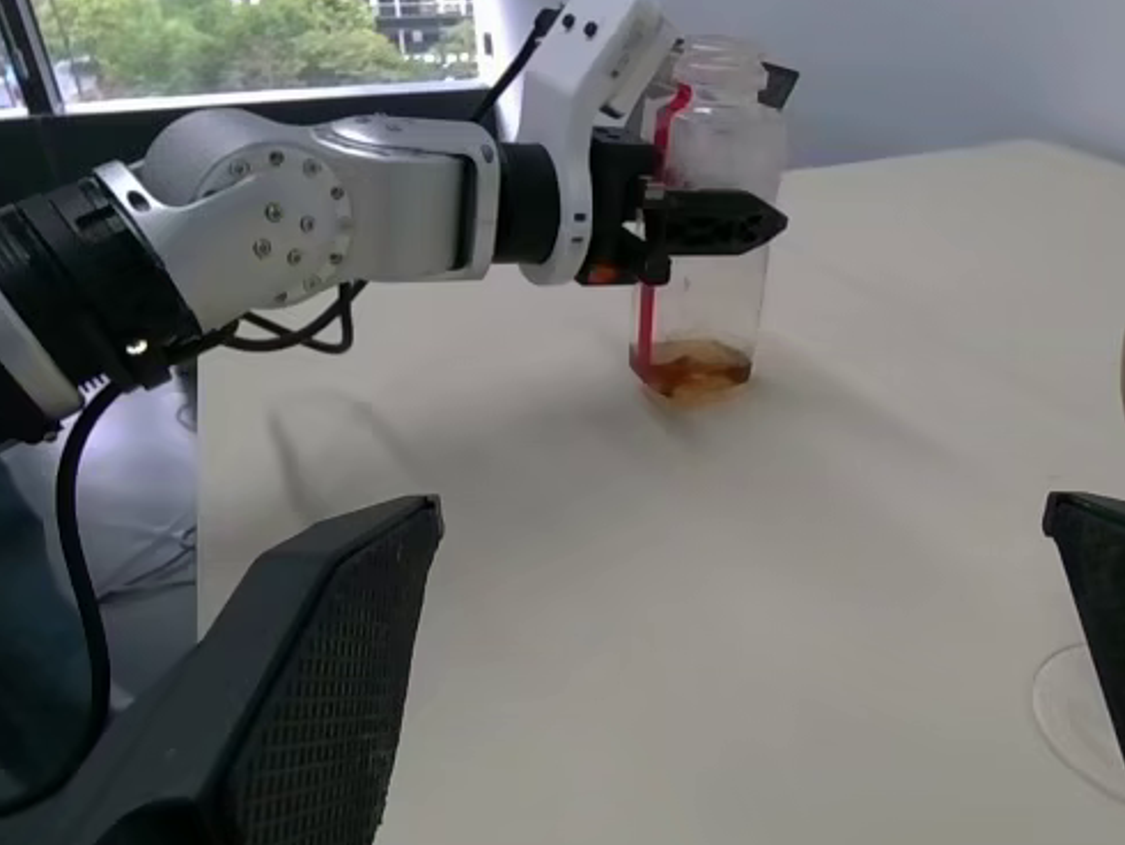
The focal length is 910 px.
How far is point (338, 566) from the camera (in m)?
0.077
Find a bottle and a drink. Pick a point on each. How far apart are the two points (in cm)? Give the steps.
Bottle: pixel (719, 138), depth ≈ 38.2 cm
Drink: pixel (689, 370), depth ≈ 44.2 cm
Gap across the image ≈ 9.4 cm
Depth gap = 44.2 - 38.2 = 6.0 cm
Total distance = √(gap across the image² + depth gap²) = √(9.4² + 6.0²) = 11.2 cm
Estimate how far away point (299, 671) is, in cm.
6.6
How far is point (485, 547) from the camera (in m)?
0.348
